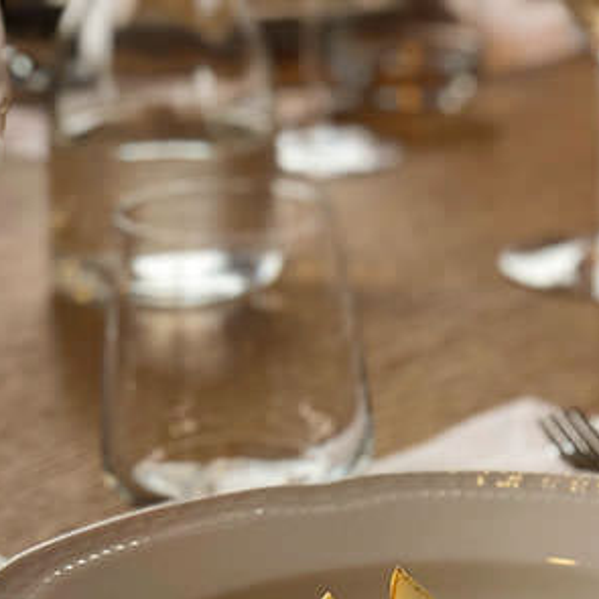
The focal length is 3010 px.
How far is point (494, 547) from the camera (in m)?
0.80
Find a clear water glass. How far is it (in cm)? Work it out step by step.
Position in the image: (232, 344)
Edges: (224, 490), (236, 181)
Span in pixels = sqrt((236 - 224)**2 + (490 - 181)**2) = 309 px
Real span ~ 9.4 cm
Distance = focal length * real span / span in pixels = 3010 * 9.4 / 309 = 91.6 cm
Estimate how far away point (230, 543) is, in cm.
79.2
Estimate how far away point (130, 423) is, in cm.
90.1
